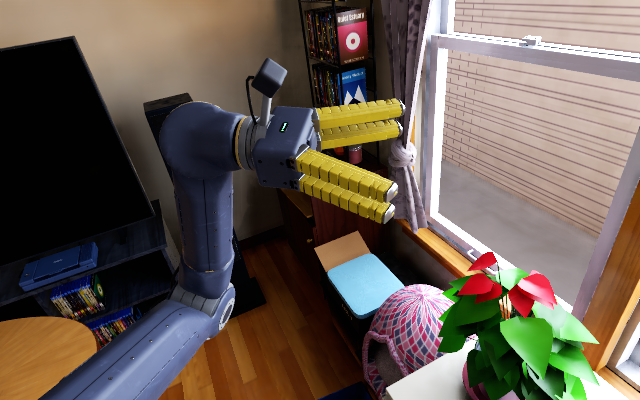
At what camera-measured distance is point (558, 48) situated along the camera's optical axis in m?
0.959

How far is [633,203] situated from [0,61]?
76.29 inches

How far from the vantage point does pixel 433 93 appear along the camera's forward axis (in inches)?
54.99

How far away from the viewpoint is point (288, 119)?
16.24 inches

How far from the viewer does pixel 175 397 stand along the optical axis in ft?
5.510

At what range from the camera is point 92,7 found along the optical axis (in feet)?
5.251

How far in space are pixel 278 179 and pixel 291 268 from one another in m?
1.965

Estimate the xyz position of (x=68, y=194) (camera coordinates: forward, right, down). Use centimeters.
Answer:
(155.4, -107.2, -2.3)

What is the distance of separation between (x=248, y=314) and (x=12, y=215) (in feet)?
3.840

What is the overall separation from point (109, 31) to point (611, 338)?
7.205 feet

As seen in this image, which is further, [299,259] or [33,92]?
[299,259]

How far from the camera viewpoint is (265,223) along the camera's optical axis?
98.57 inches

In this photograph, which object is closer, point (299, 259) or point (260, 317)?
point (260, 317)

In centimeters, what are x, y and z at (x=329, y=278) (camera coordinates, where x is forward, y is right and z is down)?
(160.1, 4.2, 34.5)

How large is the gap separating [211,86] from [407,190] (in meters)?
1.205

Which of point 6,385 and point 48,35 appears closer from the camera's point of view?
point 6,385

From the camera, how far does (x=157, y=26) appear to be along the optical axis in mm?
1733

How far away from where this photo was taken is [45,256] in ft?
5.607

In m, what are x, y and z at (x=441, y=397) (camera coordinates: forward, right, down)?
(0.857, 0.286, 0.464)

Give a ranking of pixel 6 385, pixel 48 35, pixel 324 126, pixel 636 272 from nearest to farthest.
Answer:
1. pixel 324 126
2. pixel 636 272
3. pixel 6 385
4. pixel 48 35

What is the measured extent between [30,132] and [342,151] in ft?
4.219

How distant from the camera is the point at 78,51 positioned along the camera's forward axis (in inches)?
53.20

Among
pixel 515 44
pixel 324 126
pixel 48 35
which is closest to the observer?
pixel 324 126
